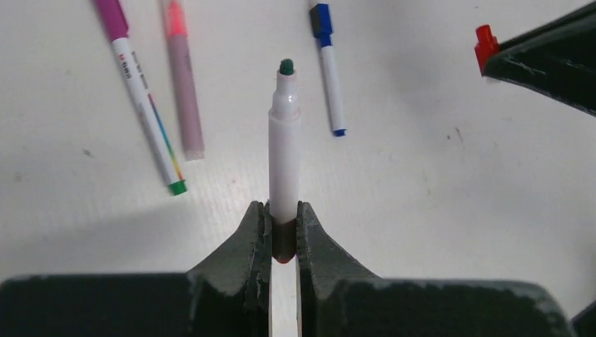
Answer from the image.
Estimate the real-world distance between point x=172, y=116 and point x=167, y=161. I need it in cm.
Roughly 3.1 cm.
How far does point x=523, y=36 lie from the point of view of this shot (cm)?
Roughly 23.2 cm.
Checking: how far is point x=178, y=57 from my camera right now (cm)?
Roughly 22.6 cm.
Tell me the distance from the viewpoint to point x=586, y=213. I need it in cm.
Roughly 45.5 cm.
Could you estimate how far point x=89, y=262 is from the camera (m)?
Roughly 0.199 m.
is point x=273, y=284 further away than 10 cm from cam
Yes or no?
No.
